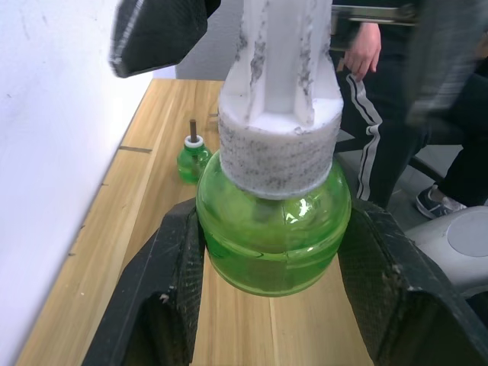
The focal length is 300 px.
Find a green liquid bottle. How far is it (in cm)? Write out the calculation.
Position in the image: (271, 247)
Endpoints: (199, 220), (343, 233)
Span in pixels = √((343 - 199)² + (233 - 220)²) = 145 px
Actual span ≈ 3.6 cm
Depth = focal length × actual span / span in pixels = 300 × 3.6 / 145 = 7.4 cm
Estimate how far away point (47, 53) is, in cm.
24.8
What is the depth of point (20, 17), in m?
0.21
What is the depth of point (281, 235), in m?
0.07
